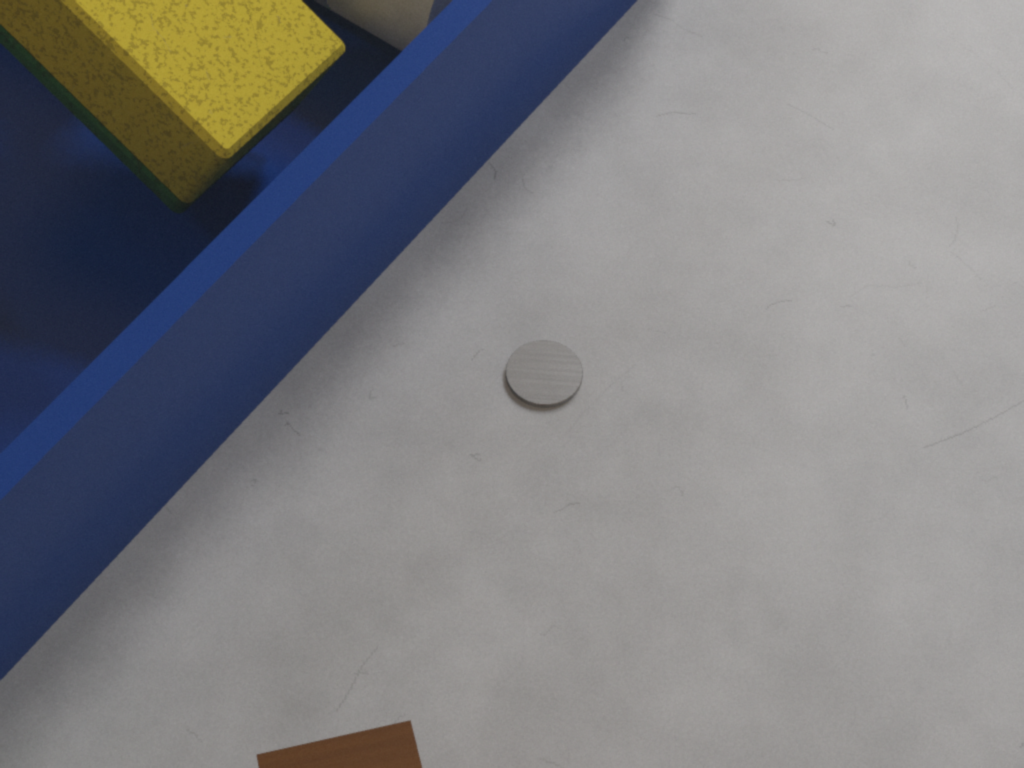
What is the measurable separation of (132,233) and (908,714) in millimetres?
276

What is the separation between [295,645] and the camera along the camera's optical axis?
0.62m

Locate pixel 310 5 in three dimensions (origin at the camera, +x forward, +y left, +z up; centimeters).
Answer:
(74.5, 6.7, 12.6)

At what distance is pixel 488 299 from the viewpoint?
27.07 inches

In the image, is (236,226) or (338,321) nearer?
(236,226)

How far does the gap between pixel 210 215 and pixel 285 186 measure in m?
0.09

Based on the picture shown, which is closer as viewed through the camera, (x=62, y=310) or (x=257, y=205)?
(x=257, y=205)

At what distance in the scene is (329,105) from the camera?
723 mm

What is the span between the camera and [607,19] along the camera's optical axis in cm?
74.0

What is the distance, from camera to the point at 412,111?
0.65m

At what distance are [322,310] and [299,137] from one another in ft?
0.25

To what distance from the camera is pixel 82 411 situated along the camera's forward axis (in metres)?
0.57

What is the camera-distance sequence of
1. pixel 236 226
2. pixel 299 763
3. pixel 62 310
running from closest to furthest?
1. pixel 299 763
2. pixel 236 226
3. pixel 62 310

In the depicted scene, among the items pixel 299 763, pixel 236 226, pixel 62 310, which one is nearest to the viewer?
pixel 299 763

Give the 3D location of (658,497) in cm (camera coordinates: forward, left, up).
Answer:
(65.2, -4.3, -3.3)

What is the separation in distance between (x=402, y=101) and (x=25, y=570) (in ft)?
0.55

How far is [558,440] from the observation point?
661 millimetres

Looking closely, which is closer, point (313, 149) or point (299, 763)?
point (299, 763)

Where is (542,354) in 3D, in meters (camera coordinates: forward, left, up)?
(0.675, -0.009, 0.009)

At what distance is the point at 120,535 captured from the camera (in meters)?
0.63

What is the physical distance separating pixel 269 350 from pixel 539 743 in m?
0.14

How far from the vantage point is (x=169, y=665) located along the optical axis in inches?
24.37

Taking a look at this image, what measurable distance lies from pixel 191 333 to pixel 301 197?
4.9 cm
